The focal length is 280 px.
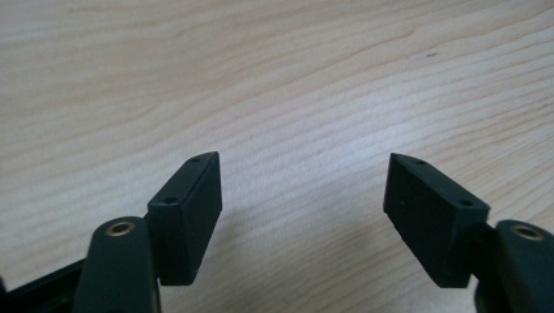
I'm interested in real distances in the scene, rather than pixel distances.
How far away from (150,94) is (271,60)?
0.07m

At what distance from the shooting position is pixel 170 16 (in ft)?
0.57

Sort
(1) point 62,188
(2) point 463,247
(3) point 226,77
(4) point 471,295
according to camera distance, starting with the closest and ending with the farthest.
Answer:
(2) point 463,247 → (4) point 471,295 → (1) point 62,188 → (3) point 226,77

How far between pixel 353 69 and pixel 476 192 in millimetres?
85

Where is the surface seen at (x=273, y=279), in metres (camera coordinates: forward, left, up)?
(0.107, 0.001, -0.047)

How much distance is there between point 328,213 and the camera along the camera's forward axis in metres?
0.12

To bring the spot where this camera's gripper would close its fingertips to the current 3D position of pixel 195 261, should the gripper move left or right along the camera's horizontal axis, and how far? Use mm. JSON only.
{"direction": "left", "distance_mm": 31}

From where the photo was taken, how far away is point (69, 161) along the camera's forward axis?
0.418 feet

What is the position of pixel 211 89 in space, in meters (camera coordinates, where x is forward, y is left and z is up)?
(0.148, 0.035, 0.035)

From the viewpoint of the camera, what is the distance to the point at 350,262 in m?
0.11

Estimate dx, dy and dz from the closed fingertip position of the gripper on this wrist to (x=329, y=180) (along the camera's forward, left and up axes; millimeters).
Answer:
(13, -14, -3)

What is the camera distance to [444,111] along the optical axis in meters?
0.14

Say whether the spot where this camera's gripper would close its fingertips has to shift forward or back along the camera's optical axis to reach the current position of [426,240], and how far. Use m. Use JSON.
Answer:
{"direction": "back", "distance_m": 0.036}

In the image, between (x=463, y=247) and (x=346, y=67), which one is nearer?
(x=463, y=247)

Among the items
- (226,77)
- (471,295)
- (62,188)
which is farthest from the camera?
(226,77)

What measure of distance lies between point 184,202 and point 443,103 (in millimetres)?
139

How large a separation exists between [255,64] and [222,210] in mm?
84

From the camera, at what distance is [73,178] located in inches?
4.88

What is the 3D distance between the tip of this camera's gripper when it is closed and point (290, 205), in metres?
0.02

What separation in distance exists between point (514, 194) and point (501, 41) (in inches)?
4.04

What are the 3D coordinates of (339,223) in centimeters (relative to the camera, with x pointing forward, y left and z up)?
(11.7, -2.6, -2.8)

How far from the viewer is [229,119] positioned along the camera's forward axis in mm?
140

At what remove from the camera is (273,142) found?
13.4 cm

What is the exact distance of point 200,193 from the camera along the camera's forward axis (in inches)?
3.05

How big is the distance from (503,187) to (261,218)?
4.26 inches

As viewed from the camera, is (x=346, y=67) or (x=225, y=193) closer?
(x=225, y=193)

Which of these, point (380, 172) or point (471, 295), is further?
point (380, 172)
